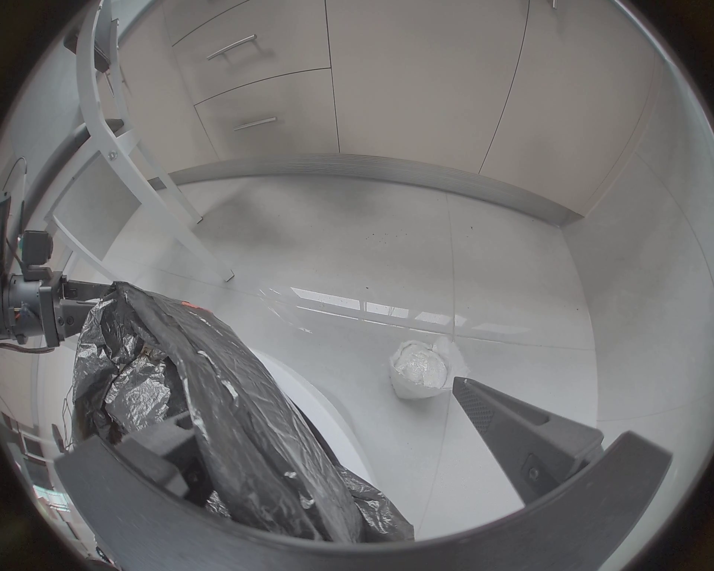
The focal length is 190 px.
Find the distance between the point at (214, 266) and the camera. 14.5in
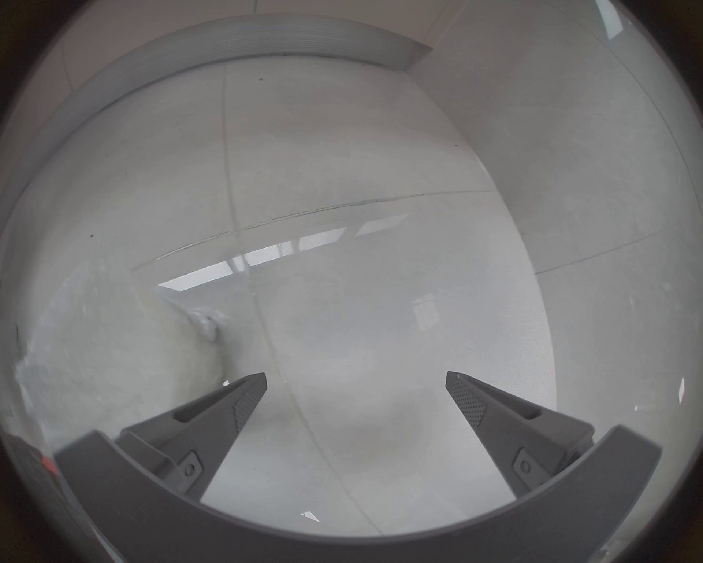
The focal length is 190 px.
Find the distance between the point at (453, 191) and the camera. 10.1in
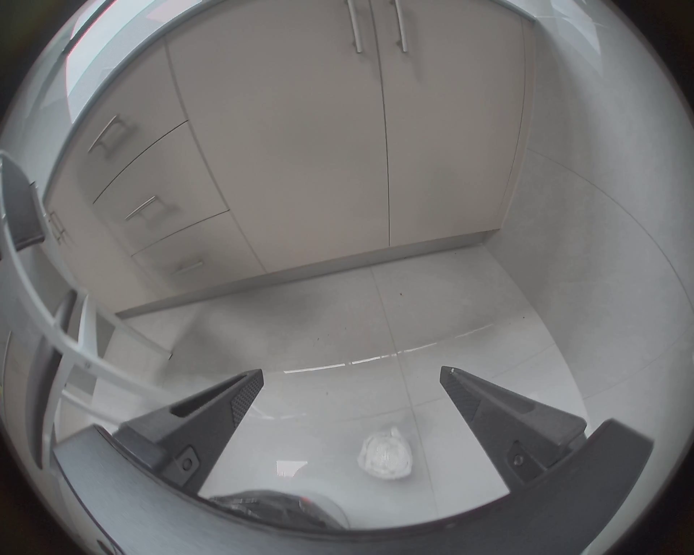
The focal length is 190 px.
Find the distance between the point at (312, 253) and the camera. 20.7in
